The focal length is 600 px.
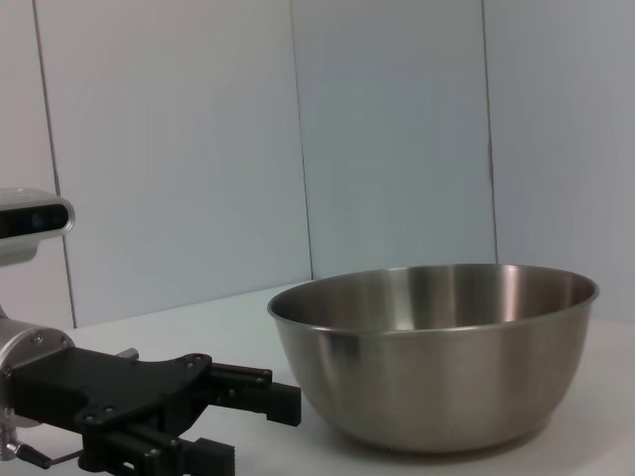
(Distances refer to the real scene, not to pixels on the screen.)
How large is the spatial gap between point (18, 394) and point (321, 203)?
736 mm

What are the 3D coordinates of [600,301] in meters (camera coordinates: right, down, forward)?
(0.290, 0.066, 0.636)

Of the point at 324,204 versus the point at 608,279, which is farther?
the point at 324,204

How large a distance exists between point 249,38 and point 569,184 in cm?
55.3

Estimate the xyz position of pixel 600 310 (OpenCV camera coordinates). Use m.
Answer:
(0.290, 0.075, 0.637)

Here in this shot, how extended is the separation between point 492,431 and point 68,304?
64.0 cm

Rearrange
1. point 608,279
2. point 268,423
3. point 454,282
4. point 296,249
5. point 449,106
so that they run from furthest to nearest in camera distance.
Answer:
point 296,249 → point 449,106 → point 608,279 → point 454,282 → point 268,423

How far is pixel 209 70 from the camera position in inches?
35.99

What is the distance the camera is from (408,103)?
2.671 feet

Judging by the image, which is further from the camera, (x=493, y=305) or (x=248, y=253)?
(x=248, y=253)

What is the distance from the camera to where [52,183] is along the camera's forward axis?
787 mm

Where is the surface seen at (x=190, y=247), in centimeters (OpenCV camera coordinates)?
(-20.2, 1.2, 90.7)

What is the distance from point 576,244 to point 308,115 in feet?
1.657

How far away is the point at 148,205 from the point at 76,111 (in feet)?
0.511

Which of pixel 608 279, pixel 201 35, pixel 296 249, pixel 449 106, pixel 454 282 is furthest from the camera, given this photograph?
pixel 296 249

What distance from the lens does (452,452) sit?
0.367 metres

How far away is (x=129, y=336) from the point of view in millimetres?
746

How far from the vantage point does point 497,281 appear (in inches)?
19.18

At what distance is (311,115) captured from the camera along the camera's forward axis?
0.991 metres

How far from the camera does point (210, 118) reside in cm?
91.8

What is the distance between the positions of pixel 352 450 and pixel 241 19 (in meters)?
0.751

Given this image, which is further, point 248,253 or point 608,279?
point 248,253

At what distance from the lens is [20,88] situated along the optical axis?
761mm
